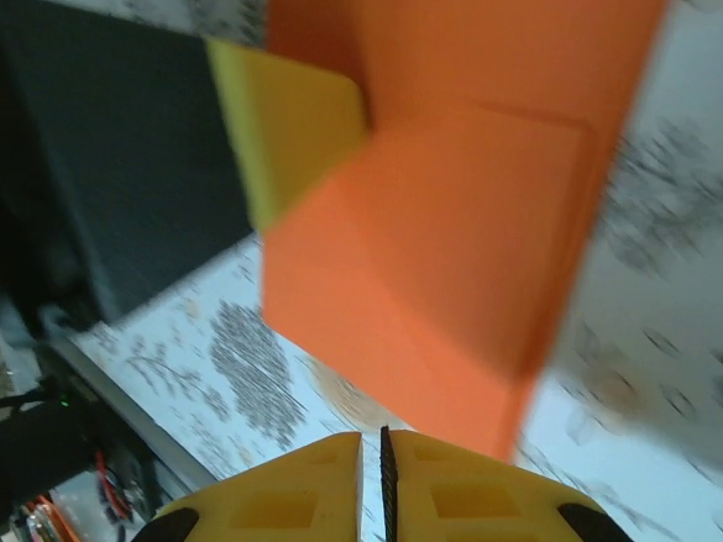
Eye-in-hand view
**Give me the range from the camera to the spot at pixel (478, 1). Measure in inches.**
Depth: 3.5 in.

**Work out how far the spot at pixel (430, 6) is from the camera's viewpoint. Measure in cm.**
Around 9.6 cm.

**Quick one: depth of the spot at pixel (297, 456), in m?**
Approximately 0.078 m.

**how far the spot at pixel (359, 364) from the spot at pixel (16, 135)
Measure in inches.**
I get 4.0 in.

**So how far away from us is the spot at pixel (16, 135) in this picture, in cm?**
The spot at pixel (16, 135) sits about 8.0 cm away.

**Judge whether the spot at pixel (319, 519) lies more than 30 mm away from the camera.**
Yes

